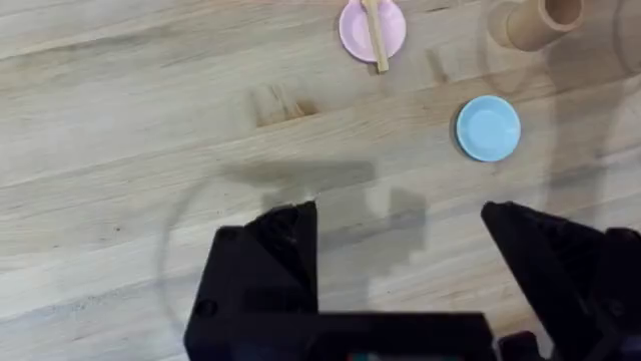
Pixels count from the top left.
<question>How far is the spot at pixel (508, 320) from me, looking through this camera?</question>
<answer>Roughly 0.444 m.</answer>
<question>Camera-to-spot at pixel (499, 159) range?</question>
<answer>Somewhere near 0.436 m.</answer>
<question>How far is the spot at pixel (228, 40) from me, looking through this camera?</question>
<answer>0.420 m.</answer>
